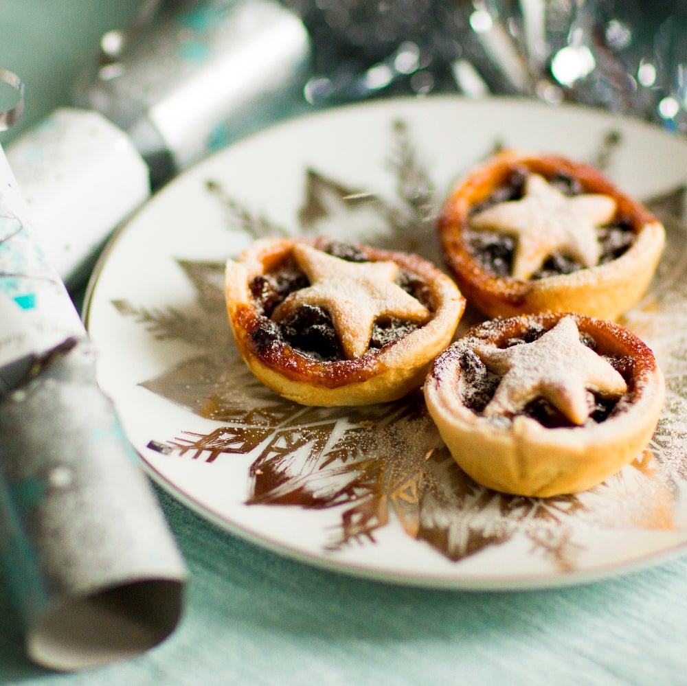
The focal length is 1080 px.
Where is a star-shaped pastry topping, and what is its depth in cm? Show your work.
Position in the image: (352, 295)
Opposite edges: (298, 264), (427, 320)
Span in the image = √((427 − 298)² + (320 − 264)²) = 141 px
Physical span ≈ 4.0 cm
Depth = focal length × physical span ÷ span in the image = 1080 × 4.0 ÷ 141 = 30.6 cm
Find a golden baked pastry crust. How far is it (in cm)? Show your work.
Position in the image: (532, 441)
Opposite edges: (437, 422), (661, 406)
Span in the image = √((661 − 437)² + (422 − 406)²) = 225 px
Physical span ≈ 5.7 cm
Depth = focal length × physical span ÷ span in the image = 1080 × 5.7 ÷ 225 = 27.4 cm
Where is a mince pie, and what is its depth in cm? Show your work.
Position in the image: (339, 318)
Opposite edges: (227, 306), (454, 331)
Span in the image = √((454 − 227)² + (331 − 306)²) = 228 px
Physical span ≈ 6.5 cm
Depth = focal length × physical span ÷ span in the image = 1080 × 6.5 ÷ 228 = 30.8 cm
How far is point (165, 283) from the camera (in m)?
0.336
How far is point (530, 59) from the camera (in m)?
0.399
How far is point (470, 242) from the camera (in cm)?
33.7
